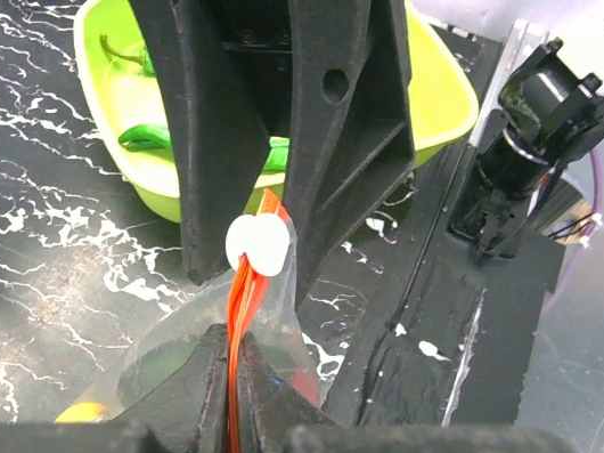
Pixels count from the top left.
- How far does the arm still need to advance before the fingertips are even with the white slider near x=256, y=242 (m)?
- 0.005 meters
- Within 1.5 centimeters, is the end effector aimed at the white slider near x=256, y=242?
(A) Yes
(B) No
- B
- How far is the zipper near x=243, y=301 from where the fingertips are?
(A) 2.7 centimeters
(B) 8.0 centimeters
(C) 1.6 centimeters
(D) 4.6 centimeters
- A
